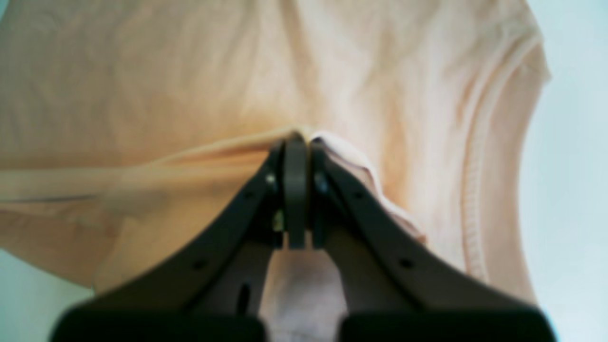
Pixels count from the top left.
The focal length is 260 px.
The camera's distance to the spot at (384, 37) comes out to 17.0cm.
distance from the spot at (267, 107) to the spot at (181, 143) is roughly 7.3cm
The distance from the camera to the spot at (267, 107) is 19.0cm.
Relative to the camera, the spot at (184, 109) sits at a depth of 20.1cm.
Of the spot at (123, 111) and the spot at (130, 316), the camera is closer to the spot at (130, 316).
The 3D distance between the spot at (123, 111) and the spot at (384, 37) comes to 20.5cm.
